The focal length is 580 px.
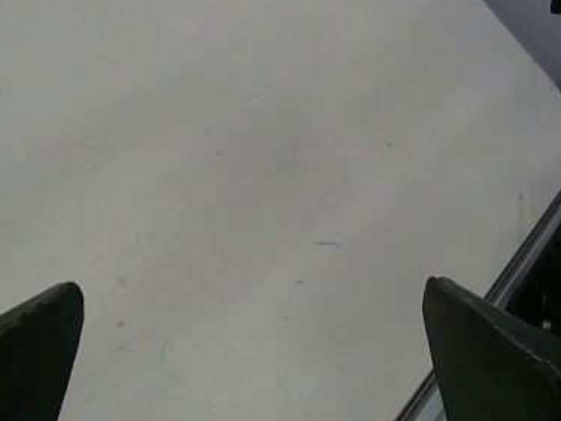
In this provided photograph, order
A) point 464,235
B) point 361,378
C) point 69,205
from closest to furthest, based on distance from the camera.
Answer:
point 69,205, point 361,378, point 464,235

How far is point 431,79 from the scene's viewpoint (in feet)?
2.07

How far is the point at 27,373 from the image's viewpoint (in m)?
0.12

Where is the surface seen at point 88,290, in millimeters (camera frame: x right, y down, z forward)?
(-127, 53, 388)

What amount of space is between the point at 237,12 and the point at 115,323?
0.31m

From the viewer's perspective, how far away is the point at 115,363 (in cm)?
37.8

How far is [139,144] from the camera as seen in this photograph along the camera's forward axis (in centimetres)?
44.5

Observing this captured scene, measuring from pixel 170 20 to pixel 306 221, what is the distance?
8.36 inches

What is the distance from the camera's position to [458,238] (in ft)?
1.82

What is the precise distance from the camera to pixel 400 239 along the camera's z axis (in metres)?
0.52

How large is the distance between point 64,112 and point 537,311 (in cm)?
45.2

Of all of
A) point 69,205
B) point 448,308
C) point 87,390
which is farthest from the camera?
point 69,205

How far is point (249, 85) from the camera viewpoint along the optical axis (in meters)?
0.51

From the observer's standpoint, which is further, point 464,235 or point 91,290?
point 464,235

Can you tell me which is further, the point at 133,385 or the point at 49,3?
the point at 49,3

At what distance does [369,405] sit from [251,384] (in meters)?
0.10

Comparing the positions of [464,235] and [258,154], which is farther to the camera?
[464,235]

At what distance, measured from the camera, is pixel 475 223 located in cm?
57.4

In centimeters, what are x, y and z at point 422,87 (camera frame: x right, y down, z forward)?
(15.3, -13.2, 61.9)

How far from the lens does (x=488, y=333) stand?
0.10 metres

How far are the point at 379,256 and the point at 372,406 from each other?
12.6cm

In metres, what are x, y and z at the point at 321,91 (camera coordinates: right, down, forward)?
(0.039, -0.113, 0.550)

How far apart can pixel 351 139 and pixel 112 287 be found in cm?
26.1
